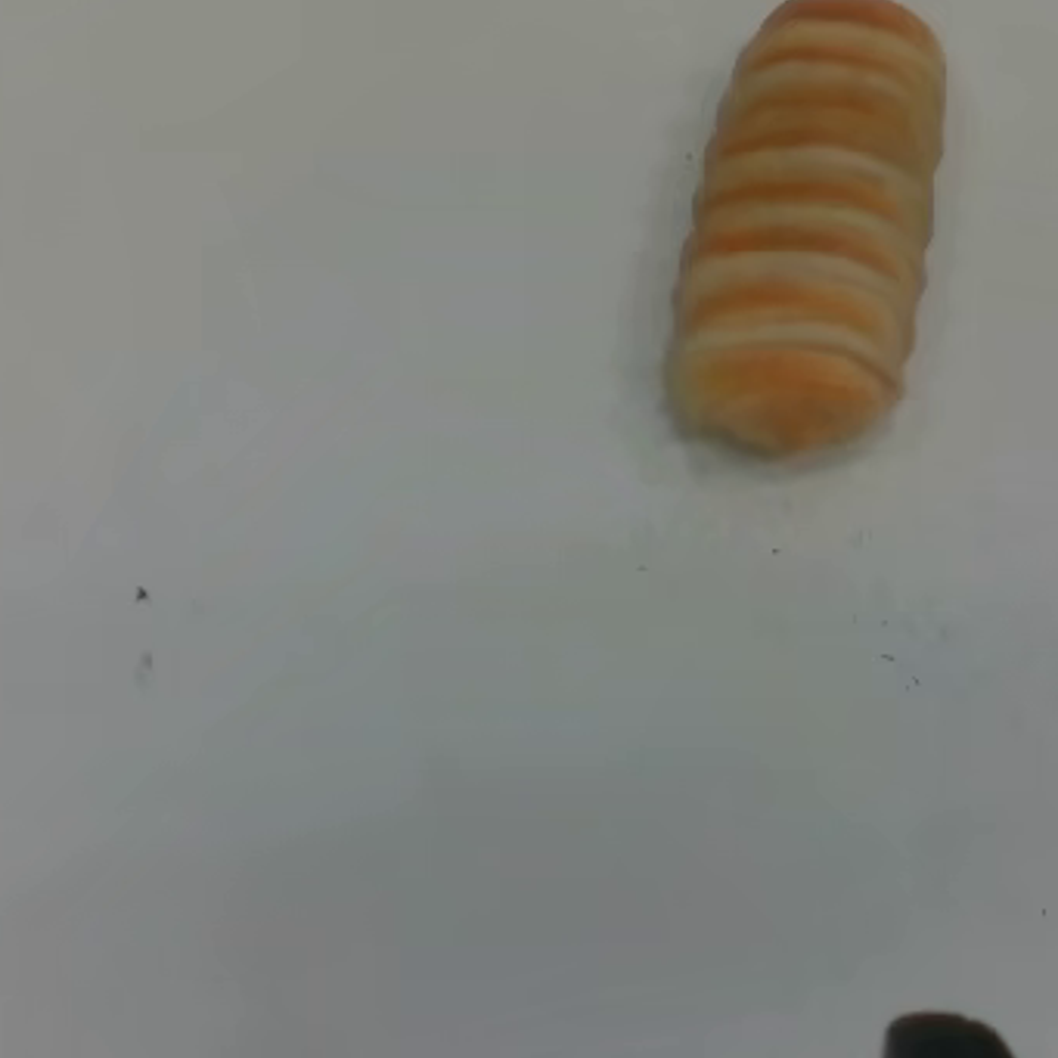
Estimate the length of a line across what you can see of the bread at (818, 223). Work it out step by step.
Actual span ≈ 6.2 cm
Opposite edges: (697, 201), (926, 244)
Apparent span = √((926 - 697)² + (244 - 201)²) = 233 px
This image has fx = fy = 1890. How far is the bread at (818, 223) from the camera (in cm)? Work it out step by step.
Distance from the camera = focal length × actual span / apparent span = 1890 × 6.2 / 233 = 50.3 cm
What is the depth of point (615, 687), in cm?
47.7
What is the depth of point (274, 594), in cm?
49.3
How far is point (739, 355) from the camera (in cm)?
48.2
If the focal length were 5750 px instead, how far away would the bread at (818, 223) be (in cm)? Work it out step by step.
Distance from the camera = focal length × actual span / apparent span = 5750 × 6.2 / 233 = 153.0 cm
